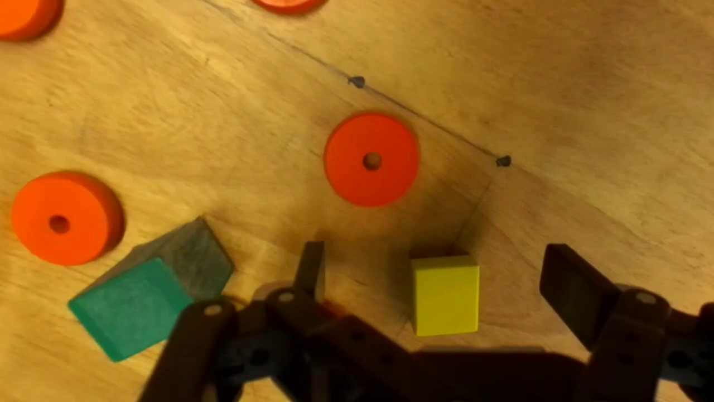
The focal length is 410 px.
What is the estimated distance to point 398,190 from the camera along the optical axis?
0.162 m

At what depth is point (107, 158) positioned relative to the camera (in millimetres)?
163

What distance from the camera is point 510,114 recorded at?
162 millimetres

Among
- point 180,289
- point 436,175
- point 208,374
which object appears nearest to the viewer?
point 208,374

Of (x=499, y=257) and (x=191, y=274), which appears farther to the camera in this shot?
(x=499, y=257)

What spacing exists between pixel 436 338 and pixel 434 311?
0.030 m

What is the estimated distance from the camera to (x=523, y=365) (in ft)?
0.299

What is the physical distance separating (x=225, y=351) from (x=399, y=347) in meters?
0.044

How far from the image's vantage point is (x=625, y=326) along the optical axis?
95mm

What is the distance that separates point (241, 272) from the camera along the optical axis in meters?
0.179

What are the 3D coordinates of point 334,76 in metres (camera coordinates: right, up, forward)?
(-0.009, 0.049, 0.156)

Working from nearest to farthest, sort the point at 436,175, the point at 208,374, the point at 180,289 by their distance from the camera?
1. the point at 208,374
2. the point at 180,289
3. the point at 436,175

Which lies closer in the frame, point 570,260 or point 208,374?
point 208,374

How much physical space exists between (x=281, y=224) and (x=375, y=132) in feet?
0.183

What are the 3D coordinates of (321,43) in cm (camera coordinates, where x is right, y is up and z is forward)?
(-1.4, 6.0, 15.3)

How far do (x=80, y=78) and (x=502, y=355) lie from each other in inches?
6.75

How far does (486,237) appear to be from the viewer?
176 mm

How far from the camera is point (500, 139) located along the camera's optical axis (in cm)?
16.4

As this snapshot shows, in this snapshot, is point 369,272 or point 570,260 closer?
point 570,260

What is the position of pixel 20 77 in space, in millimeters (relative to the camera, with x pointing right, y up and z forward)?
(-126, 47, 153)

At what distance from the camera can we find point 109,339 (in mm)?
142

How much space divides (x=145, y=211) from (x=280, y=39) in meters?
0.089

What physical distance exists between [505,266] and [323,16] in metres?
0.127
